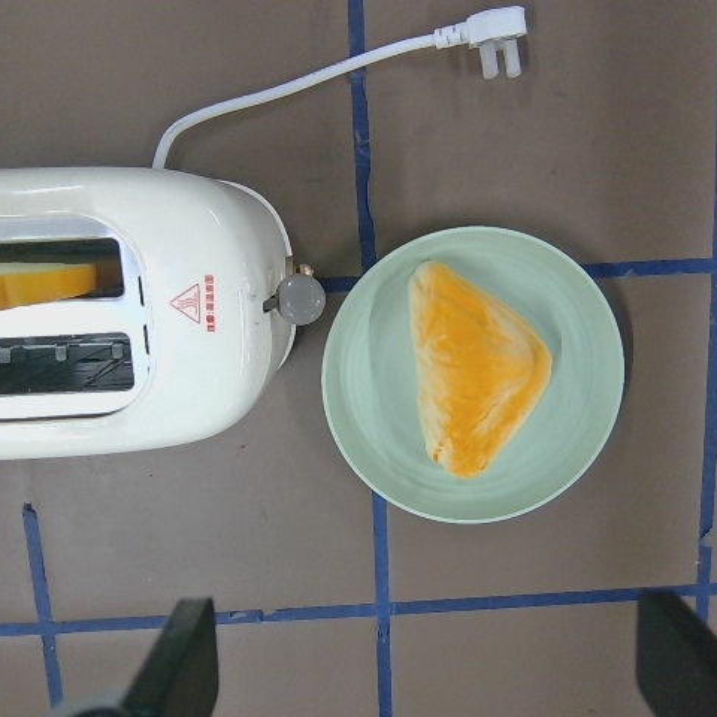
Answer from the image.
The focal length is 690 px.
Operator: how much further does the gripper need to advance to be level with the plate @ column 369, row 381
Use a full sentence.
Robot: The forward distance from the fingertips along the tool axis to the plate @ column 369, row 381 is 12.4 in.
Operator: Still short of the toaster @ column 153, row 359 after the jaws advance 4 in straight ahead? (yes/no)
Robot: Yes.
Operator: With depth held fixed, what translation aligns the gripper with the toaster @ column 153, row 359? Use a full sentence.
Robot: The gripper is lined up with the toaster @ column 153, row 359 once it moves 4.4 in left and 1.7 in up.
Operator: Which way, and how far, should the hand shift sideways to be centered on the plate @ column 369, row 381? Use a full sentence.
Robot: The lateral shift required before the jaws line up with the plate @ column 369, row 381 is 0.5 in left.
